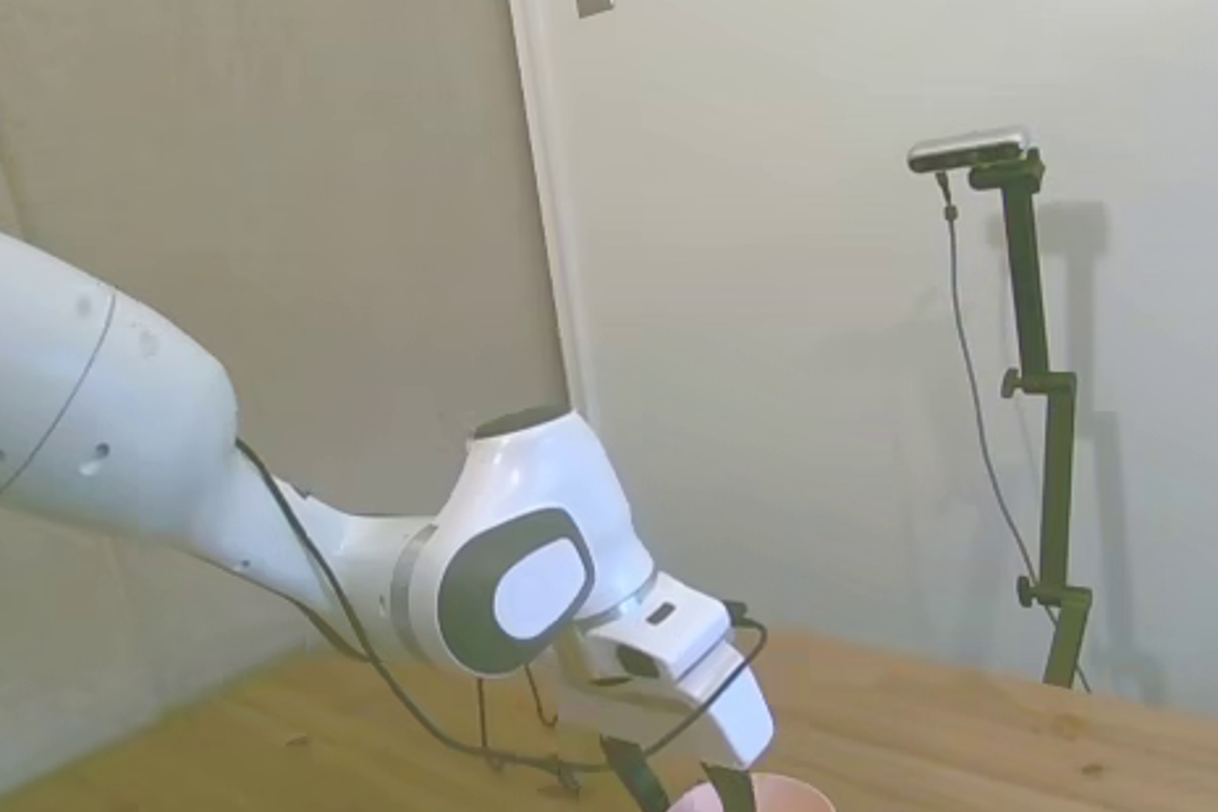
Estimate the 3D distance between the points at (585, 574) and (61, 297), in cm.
31.3
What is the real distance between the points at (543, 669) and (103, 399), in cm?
41.2
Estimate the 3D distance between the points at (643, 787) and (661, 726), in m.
0.104
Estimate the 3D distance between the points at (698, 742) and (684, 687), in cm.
5.7
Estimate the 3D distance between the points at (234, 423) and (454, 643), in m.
0.168
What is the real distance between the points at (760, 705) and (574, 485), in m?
0.185
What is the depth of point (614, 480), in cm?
65.8
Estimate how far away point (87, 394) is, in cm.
42.6
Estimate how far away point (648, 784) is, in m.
0.776
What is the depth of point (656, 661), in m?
0.630
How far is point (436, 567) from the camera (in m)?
0.576
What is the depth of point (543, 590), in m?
0.593
